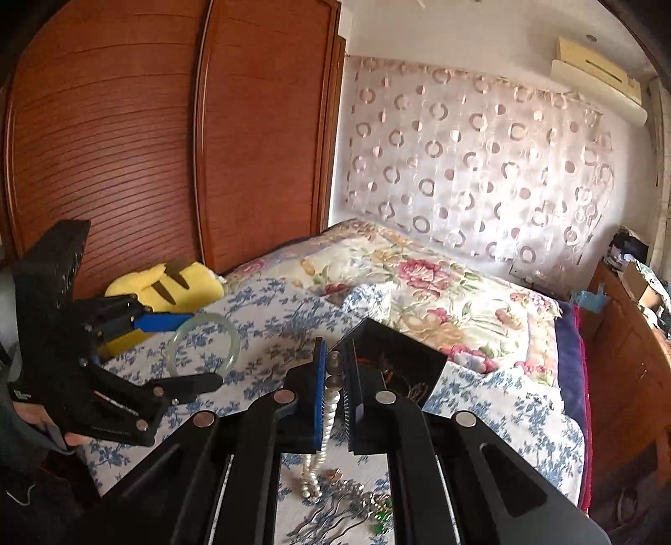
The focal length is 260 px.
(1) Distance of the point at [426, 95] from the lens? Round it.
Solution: The point at [426, 95] sits about 1.55 meters away.
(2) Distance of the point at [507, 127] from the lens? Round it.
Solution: The point at [507, 127] sits about 1.32 meters away.
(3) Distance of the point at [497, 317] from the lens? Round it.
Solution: The point at [497, 317] sits about 0.93 meters away.
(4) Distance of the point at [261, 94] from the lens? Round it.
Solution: The point at [261, 94] sits about 0.81 meters away.
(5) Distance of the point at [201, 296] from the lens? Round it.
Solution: The point at [201, 296] sits about 0.65 meters away.
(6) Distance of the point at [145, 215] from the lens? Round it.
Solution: The point at [145, 215] sits about 0.68 meters away.
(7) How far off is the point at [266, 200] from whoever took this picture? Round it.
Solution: 1.11 meters from the camera.
